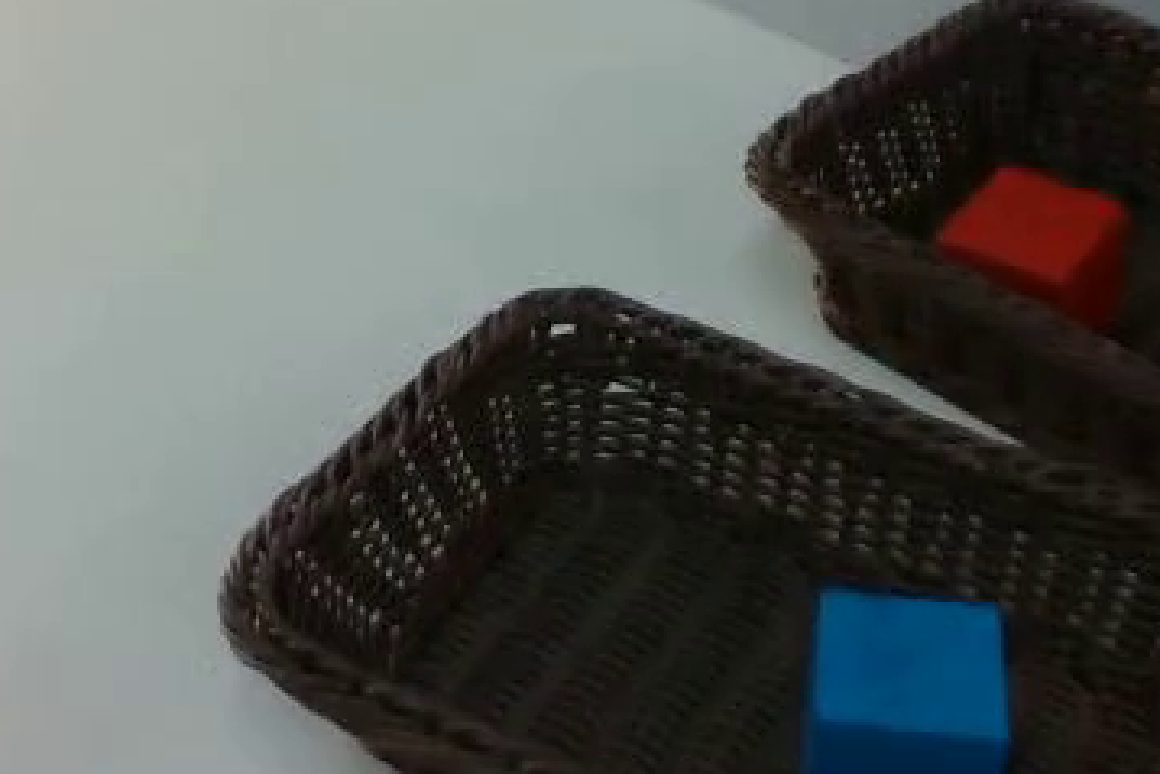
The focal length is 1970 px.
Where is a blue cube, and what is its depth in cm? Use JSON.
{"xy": [908, 723], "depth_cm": 50.8}
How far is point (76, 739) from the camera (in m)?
0.580
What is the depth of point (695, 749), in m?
0.565
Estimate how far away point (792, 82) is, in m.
0.876
